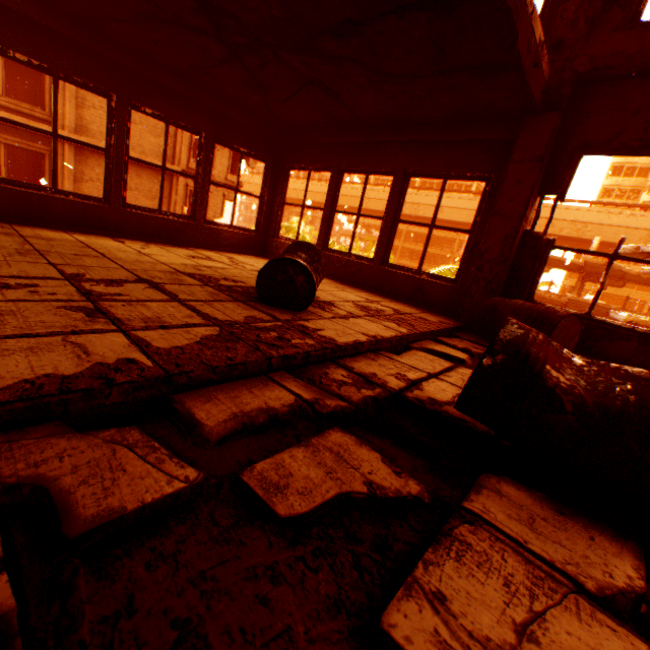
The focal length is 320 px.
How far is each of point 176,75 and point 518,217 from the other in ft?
17.6

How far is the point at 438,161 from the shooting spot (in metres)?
4.80

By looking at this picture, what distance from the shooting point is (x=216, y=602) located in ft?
2.45

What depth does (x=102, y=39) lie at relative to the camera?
4262mm

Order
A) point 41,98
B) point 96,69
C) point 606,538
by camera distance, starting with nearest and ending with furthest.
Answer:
1. point 606,538
2. point 96,69
3. point 41,98

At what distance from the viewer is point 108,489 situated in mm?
905

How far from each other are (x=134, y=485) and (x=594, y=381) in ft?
5.72

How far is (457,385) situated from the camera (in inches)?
89.3

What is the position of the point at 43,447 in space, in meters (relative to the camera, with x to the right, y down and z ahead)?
(-0.86, 0.37, 0.99)

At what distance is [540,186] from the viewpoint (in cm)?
400

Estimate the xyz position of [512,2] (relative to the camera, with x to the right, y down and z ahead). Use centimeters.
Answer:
(147, -252, 254)

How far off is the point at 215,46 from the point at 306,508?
4.93m

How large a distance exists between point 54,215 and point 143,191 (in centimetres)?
1484

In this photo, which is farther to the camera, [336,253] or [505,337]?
[336,253]

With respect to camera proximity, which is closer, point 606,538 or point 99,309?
point 606,538

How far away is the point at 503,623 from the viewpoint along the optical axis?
786 millimetres

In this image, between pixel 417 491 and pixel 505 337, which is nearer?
pixel 417 491

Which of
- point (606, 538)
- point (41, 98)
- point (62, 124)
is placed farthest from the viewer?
point (41, 98)

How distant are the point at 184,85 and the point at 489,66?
176 inches

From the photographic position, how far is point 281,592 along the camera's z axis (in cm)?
81

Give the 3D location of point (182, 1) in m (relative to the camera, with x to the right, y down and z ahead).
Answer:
(-1.37, -3.11, 3.12)

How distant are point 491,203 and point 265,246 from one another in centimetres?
472

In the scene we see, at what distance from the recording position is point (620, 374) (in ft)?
4.51
